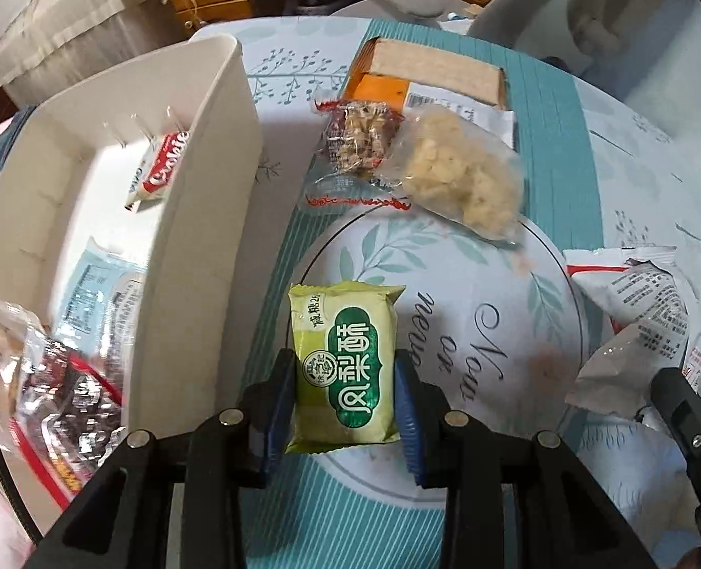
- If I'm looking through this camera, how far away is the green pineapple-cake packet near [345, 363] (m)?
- 0.110 metres or so.
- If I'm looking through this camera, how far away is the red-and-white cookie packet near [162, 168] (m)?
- 0.186 metres or so.
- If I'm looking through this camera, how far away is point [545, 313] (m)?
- 0.170 metres or so.
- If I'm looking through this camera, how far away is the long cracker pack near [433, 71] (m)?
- 0.199 metres or so.
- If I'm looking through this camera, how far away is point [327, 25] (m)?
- 0.237 metres or so.
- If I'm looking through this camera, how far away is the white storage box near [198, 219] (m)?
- 0.129 metres or so.
